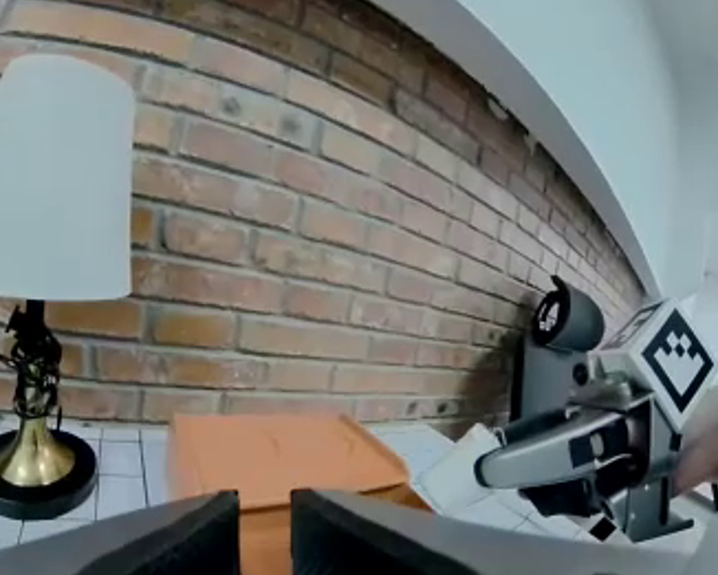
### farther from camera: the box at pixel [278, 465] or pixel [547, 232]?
Pixel [547, 232], by depth.

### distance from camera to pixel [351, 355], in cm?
That's 56.8 cm.

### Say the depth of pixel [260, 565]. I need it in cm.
23.0 cm from the camera.

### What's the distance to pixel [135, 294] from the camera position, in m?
0.343 m from the camera.

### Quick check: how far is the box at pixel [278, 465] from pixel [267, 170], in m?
I get 0.366 m.

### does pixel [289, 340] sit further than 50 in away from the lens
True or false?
false

